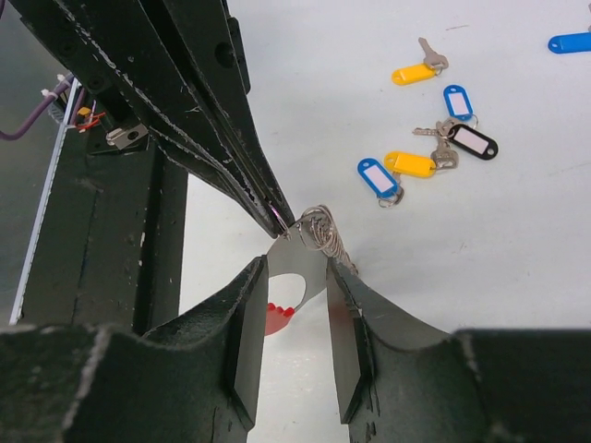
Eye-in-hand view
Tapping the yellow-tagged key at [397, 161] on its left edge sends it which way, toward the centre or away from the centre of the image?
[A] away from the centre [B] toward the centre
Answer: [A]
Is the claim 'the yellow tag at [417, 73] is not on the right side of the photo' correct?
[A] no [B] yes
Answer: [A]
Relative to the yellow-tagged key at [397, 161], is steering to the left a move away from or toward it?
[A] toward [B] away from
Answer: [B]
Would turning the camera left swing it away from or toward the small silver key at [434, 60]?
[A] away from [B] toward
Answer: [A]
